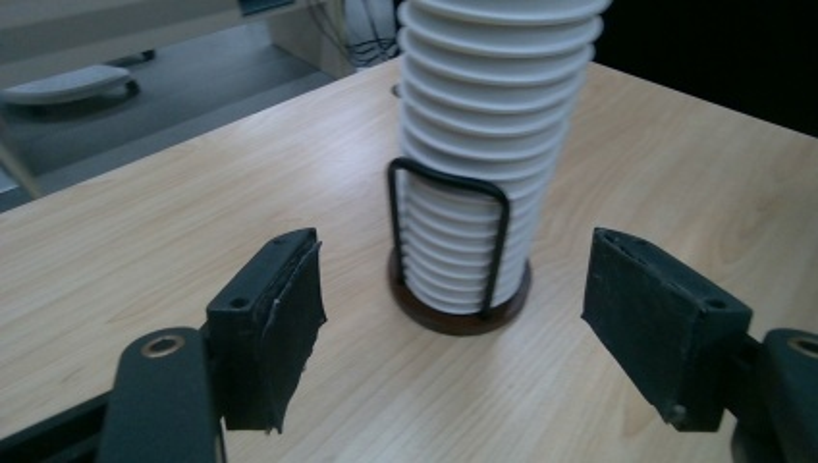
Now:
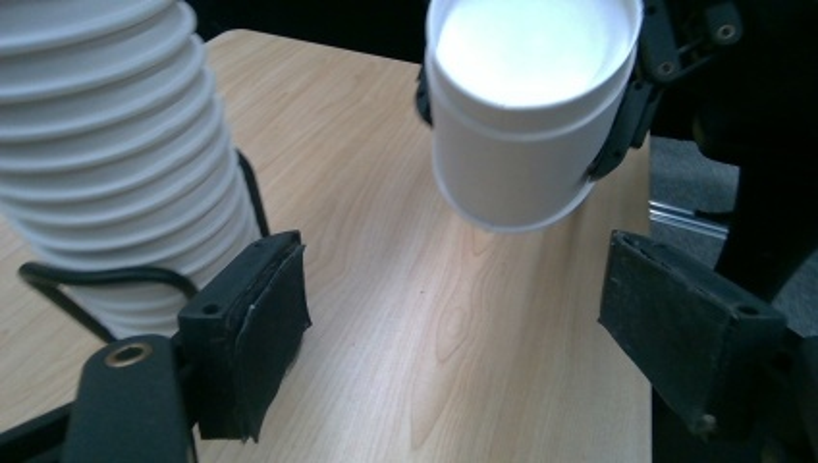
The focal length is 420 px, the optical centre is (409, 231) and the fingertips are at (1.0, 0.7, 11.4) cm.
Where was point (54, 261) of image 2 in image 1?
[410, 150]
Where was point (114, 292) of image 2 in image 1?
[443, 195]
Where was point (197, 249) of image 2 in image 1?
[523, 181]
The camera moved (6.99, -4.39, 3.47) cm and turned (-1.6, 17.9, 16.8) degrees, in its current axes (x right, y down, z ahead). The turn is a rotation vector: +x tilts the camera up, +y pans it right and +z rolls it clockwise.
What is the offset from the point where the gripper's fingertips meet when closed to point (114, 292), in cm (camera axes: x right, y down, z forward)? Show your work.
Same point in image 1: (443, 195)
Lens distortion: small
With the camera's turn undone = (443, 195) rotated by (1.6, -17.9, -16.8) degrees = (298, 193)
Shift in x = 298 - 114 = 184 px
Pixels from centre = 298 - 409 = -111 px
Depth = (focal length * move right - pixels from centre * move ahead) / shift = (420 * 6.99 - (-111) * 3.47) / 184 = (2935.8 - (-385.17)) / 184 = 3320.97 / 184 = 18.0 cm
Right of the camera ≈ -12.8 cm
Down from the camera ≈ 2.6 cm
Offset = (right, down, depth) - fingertips = (-12.8, 2.6, 18.0) - (1.0, 0.7, 11.4) = (-13.8, 1.9, 6.6) cm
Would the fingertips close on that exact spot? no
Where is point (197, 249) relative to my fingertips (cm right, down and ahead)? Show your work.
Same point in image 1: (523, 181)
Lens distortion: small
With the camera's turn undone = (523, 181) rotated by (1.6, -17.9, -16.8) degrees = (371, 160)
Shift in x = 371 - 197 = 174 px
Pixels from centre = 371 - 409 = -38 px
Depth = (focal length * move right - pixels from centre * move ahead) / shift = (420 * 6.99 - (-38) * 3.47) / 174 = (2935.8 - (-131.86)) / 174 = 3067.66 / 174 = 17.6 cm
Right of the camera = (x - centre x) * depth / focal length = (197 - 409) * 17.6 / 420 = -8.9 cm
Down from the camera = (y - centre y) * depth / focal length = (249 - 231) * 17.6 / 420 = 0.8 cm
Offset = (right, down, depth) - fingertips = (-8.9, 0.8, 17.6) - (1.0, 0.7, 11.4) = (-9.9, 0.1, 6.2) cm
Would the fingertips close on that exact spot? no
